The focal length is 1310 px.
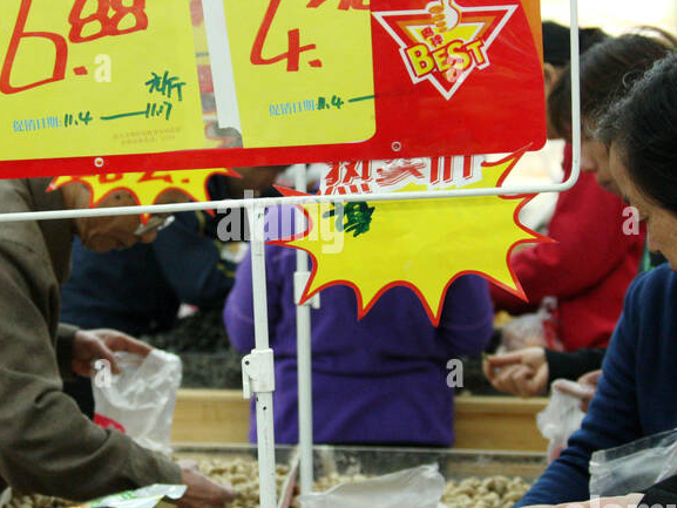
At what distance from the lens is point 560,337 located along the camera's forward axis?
405 centimetres

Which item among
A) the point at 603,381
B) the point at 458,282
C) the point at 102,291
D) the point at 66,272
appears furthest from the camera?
the point at 102,291

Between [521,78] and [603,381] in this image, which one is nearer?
[521,78]

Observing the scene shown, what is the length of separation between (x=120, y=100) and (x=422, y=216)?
39.5 inches

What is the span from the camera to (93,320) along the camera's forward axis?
457cm

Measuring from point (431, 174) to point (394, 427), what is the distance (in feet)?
4.79

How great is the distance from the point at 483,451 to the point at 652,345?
1065 mm

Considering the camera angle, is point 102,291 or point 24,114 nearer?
point 24,114

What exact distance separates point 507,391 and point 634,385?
1178 millimetres

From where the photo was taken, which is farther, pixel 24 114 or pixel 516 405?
pixel 516 405

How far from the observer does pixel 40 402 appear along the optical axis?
245cm

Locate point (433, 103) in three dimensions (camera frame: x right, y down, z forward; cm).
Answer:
(12, -19, 163)

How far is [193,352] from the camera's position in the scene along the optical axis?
453cm

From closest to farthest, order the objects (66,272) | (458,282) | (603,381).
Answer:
(603,381), (66,272), (458,282)

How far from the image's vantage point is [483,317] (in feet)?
11.2

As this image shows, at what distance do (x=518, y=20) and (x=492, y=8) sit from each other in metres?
0.04

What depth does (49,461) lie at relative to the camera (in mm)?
2465

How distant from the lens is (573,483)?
2.36 metres

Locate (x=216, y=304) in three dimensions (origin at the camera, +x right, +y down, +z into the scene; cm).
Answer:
(-46, 19, 490)

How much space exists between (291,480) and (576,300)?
140 centimetres

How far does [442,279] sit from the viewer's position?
249 cm

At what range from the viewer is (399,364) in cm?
335

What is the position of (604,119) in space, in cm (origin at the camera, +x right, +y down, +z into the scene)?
(37, -19, 185)
